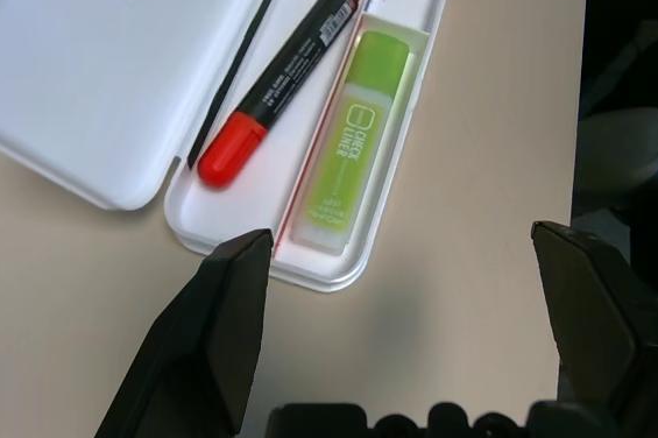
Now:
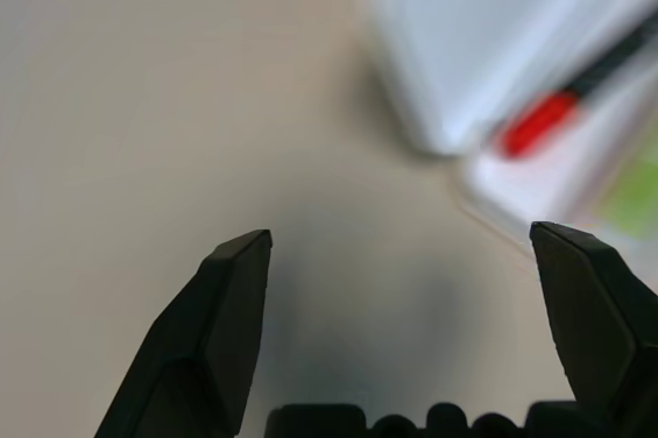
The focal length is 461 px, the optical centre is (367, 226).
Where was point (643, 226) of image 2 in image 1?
[355, 214]
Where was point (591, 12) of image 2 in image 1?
[262, 26]
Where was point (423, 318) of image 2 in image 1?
hidden
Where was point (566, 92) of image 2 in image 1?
[253, 109]
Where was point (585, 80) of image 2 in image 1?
[267, 93]
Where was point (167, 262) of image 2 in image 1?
out of view
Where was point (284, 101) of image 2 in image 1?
out of view
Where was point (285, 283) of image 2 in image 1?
out of view
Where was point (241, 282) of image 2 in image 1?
on the gripper
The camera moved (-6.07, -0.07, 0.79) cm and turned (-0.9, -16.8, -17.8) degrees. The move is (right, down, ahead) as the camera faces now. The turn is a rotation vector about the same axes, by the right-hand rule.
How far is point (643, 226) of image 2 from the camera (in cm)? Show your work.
Match in image 1: (355, 214)
Lens distortion: small
Without the rotation = (355, 214) rotated by (0.9, 16.8, 17.8) degrees = (497, 225)
Disparity in x = 497 - 643 = -146 px
Pixels from centre = 497 - 367 = 130 px
Depth = (focal length * move right - pixels from centre * move ahead) / disparity = (461 * (-6.07) - 130 * 0.79) / (-146) = (-2798.27 - 102.7) / (-146) = -2900.97 / (-146) = 19.9 cm
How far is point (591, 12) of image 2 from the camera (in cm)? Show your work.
Match in image 1: (262, 26)
Lens distortion: small
Without the rotation = (262, 26) rotated by (0.9, 16.8, 17.8) degrees = (464, 16)
Disparity in x = 464 - 591 = -127 px
Pixels from centre = 464 - 367 = 97 px
Depth = (focal length * move right - pixels from centre * move ahead) / disparity = (461 * (-6.07) - 97 * 0.79) / (-127) = (-2798.27 - 76.63) / (-127) = -2874.9 / (-127) = 22.6 cm
